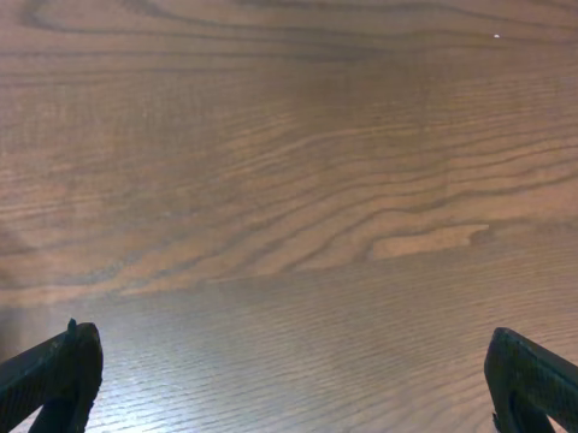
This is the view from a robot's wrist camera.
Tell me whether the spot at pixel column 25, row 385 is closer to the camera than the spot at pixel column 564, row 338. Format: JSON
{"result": true}
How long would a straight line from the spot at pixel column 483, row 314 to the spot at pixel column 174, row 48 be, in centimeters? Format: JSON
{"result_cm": 37.6}
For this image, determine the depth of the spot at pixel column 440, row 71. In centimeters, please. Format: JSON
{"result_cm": 37.9}
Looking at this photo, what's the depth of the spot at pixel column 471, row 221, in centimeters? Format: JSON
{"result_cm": 36.6}
